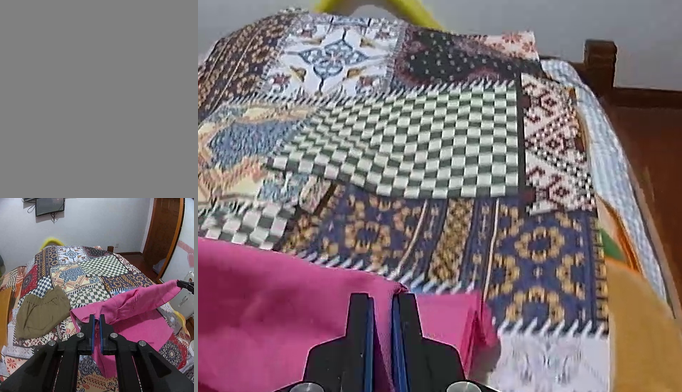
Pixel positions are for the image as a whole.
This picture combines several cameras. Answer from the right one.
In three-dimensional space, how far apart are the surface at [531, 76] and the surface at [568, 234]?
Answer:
28.6 cm
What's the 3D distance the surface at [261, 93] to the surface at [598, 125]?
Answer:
53.8 cm
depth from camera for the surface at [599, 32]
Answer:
144.6 cm
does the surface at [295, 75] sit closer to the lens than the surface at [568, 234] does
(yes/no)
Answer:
no
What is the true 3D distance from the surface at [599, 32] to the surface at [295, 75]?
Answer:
121.1 cm
